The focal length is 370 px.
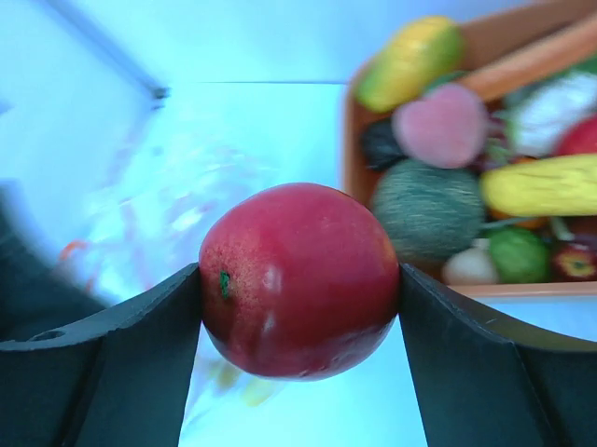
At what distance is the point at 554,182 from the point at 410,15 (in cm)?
27.5

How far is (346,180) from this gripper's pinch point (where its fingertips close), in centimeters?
22.0

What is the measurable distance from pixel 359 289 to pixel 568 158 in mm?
271

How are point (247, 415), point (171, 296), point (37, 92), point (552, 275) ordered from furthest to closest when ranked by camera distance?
1. point (37, 92)
2. point (247, 415)
3. point (552, 275)
4. point (171, 296)

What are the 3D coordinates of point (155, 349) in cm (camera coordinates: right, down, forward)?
(-3.0, 2.5, 7.4)

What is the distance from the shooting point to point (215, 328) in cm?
9.0

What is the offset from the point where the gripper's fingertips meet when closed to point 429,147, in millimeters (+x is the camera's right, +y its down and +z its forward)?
(113, -87, 170)

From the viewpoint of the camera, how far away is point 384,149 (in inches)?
14.78

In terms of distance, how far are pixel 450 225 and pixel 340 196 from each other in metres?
0.238

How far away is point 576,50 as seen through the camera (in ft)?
1.029

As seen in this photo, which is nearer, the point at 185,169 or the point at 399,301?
the point at 399,301

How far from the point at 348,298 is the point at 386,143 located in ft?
0.957

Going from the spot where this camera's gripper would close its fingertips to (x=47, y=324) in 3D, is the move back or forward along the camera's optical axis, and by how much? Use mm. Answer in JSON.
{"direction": "forward", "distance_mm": 69}

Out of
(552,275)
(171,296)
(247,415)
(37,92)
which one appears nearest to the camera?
(171,296)

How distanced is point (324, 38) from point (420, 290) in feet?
1.659

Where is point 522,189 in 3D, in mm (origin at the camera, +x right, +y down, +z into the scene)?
(188, -32, 309)

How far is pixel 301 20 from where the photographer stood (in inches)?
19.79

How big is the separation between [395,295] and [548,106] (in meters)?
0.330

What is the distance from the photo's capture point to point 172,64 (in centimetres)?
73.6

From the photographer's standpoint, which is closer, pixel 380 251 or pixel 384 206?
pixel 380 251

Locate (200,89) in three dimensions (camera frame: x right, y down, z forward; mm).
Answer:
(-218, -293, 775)

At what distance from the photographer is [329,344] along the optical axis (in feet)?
0.367

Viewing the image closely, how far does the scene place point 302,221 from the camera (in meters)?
0.116

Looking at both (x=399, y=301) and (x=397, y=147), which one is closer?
(x=399, y=301)

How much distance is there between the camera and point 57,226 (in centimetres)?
75.7

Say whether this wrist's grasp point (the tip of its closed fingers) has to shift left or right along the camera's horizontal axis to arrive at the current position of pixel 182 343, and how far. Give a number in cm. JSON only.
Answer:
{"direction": "left", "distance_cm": 2.5}

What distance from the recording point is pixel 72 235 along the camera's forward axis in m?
0.787
